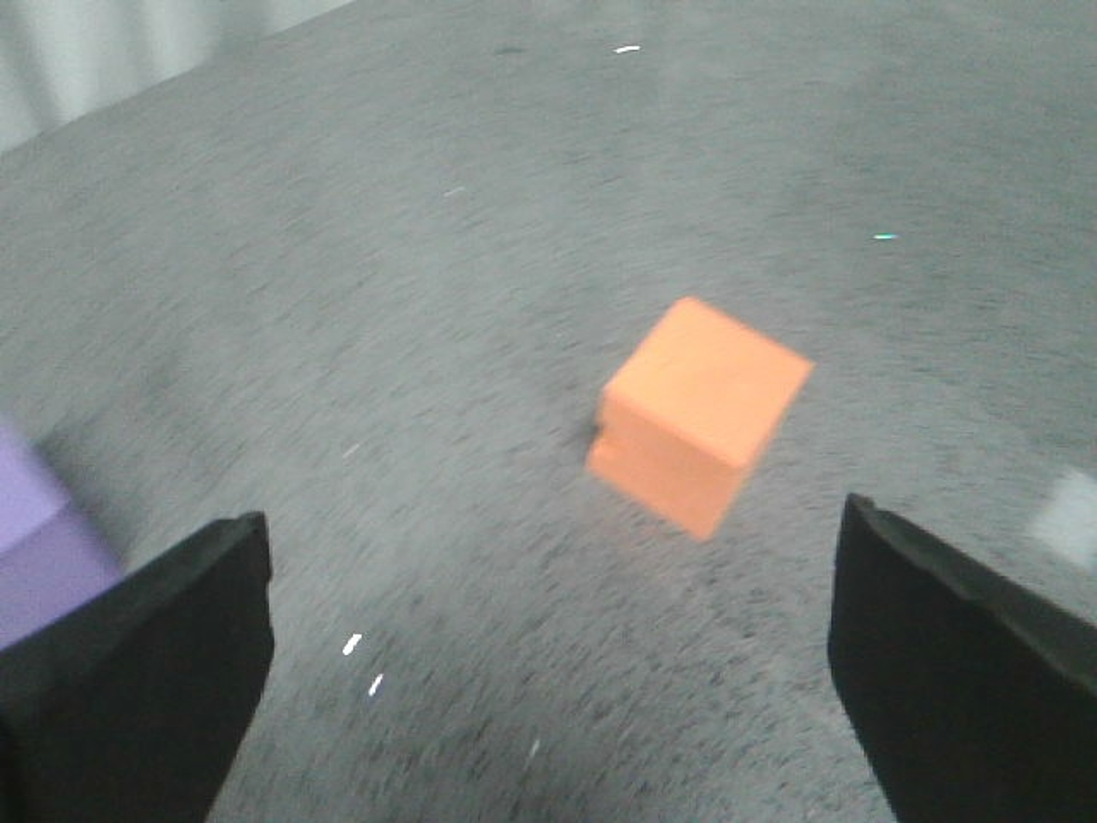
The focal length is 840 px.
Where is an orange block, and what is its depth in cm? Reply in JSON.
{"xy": [691, 412], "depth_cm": 31.5}
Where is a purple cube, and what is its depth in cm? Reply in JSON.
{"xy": [59, 564], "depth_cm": 29.2}
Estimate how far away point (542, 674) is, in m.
0.314
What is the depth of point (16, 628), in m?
0.295
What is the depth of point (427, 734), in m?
0.299
